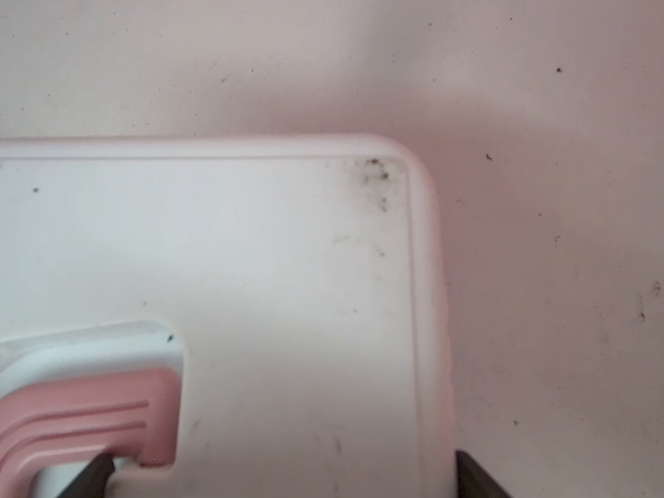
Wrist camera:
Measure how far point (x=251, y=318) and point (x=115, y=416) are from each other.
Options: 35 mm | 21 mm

35 mm

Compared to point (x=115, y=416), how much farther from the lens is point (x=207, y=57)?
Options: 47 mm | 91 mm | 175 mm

175 mm

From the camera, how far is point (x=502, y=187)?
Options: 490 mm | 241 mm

241 mm

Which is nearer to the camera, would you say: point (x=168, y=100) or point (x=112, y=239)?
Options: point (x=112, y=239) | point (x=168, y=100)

point (x=112, y=239)

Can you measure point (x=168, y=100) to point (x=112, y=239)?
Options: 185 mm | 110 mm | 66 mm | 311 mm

185 mm

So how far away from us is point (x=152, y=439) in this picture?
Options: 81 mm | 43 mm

81 mm

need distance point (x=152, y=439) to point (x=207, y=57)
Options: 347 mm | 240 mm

240 mm

